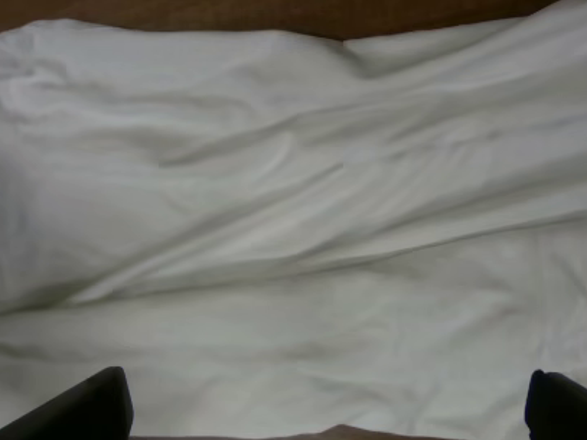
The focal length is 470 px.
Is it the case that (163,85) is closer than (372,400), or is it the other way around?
(372,400)

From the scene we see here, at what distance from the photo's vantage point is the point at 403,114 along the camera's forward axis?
23.3 centimetres

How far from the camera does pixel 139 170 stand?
0.307 meters

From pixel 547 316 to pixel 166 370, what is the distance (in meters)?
0.234

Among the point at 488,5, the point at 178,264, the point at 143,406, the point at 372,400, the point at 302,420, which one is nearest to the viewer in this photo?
the point at 488,5

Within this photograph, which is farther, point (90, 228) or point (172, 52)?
point (90, 228)

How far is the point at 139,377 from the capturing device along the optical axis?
1.066 ft

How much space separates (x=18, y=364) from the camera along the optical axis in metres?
0.370

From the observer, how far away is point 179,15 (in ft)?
0.927

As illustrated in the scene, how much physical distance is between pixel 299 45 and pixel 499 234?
5.66 inches

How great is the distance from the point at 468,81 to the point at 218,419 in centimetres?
24.8

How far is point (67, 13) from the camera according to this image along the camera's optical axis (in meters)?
0.318

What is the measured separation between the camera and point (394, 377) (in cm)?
24.9

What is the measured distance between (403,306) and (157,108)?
188 millimetres

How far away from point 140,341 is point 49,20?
22.1 cm

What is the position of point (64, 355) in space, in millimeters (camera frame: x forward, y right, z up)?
(349, -162, -97)

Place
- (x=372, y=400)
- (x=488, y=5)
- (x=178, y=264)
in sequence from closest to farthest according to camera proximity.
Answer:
(x=488, y=5), (x=372, y=400), (x=178, y=264)

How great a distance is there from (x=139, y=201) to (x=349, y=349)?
0.163m

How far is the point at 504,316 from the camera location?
222mm

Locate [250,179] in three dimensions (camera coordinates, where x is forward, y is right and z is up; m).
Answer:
(0.274, -0.024, 0.023)

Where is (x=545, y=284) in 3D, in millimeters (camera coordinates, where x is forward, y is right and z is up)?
(212, 120, -31)

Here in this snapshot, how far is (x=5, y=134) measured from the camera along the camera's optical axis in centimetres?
35.5

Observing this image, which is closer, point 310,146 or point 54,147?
point 310,146
